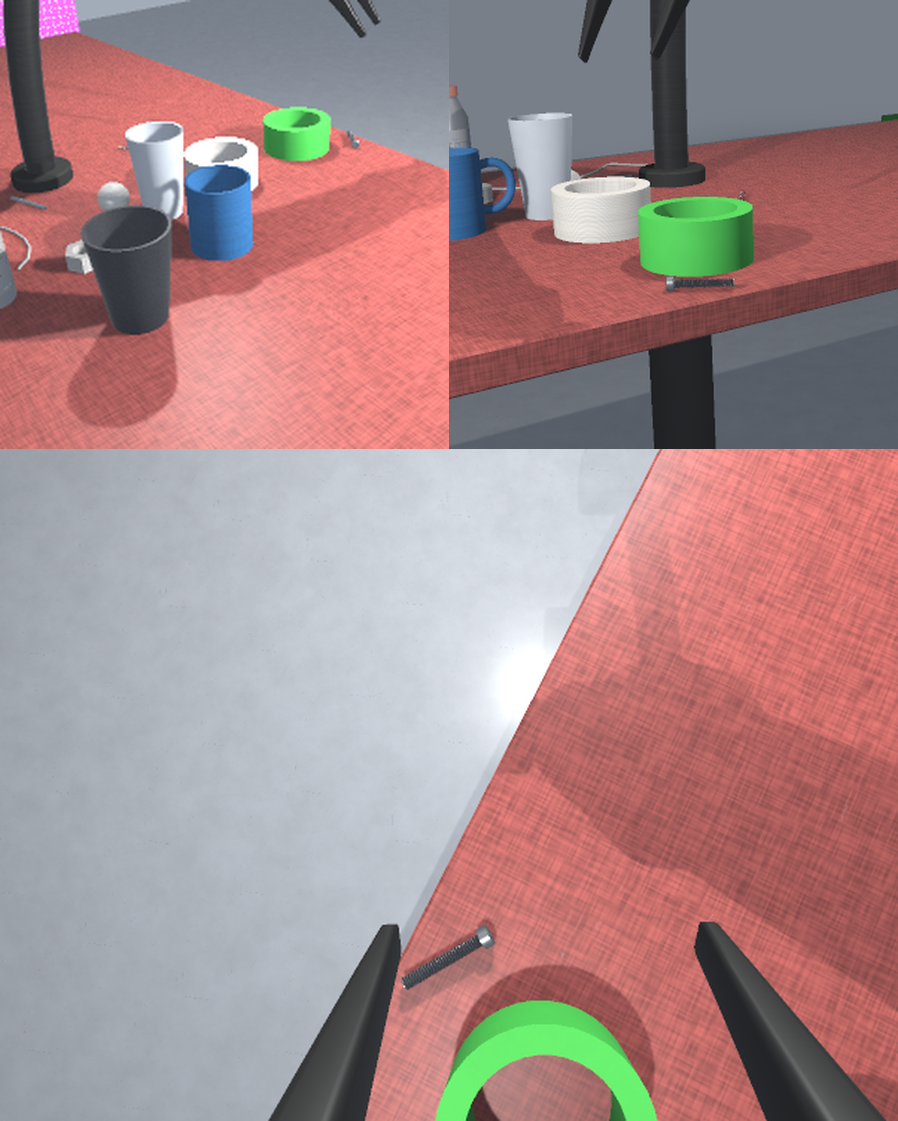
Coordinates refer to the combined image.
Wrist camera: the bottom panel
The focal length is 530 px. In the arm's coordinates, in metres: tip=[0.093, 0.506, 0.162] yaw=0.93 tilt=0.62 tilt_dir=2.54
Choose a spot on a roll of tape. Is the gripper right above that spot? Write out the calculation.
Roll of tape: pixel (546, 1037)
Going straight down, the gripper lands at: (528, 900)
Error right in the image ≈ 0.005 m
Error up in the image ≈ -0.061 m
Image right, in the arm's axes = (cos(yaw), sin(yaw)) = (cos(0.93), sin(0.93)) = (0.598, 0.802)
Image up, in the arm's axes = (-sin(yaw), cos(yaw)) = (-0.802, 0.598)
Move = error right · image right + error up · image up = 0.005 · (0.598, 0.802) + (-0.061) · (-0.802, 0.598) = (0.052, -0.032) m
Goal = tip + move = (0.093, 0.506) + (0.052, -0.032) = (0.145, 0.474) m
Length of the move = √(0.052² + (-0.032)²) = 0.061 m
Lined up (within 0.02 m)? 0.061 ≥ 0.02, so no
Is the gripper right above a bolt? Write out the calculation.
Bolt: pixel (449, 958)
Going straight down, the gripper lands at: (528, 900)
Error right in the image ≈ -0.044 m
Error up in the image ≈ -0.031 m
Image right, in the arm's axes = (cos(yaw), sin(yaw)) = (cos(0.93), sin(0.93)) = (0.598, 0.802)
Image up, in the arm's axes = (-sin(yaw), cos(yaw)) = (-0.802, 0.598)
Move = error right · image right + error up · image up = -0.044 · (0.598, 0.802) + (-0.031) · (-0.802, 0.598) = (-0.001, -0.054) m
Goal = tip + move = (0.093, 0.506) + (-0.001, -0.054) = (0.092, 0.452) m
Length of the move = √((-0.001)² + (-0.054)²) = 0.054 m
Lined up (within 0.02 m)? 0.054 ≥ 0.02, so no
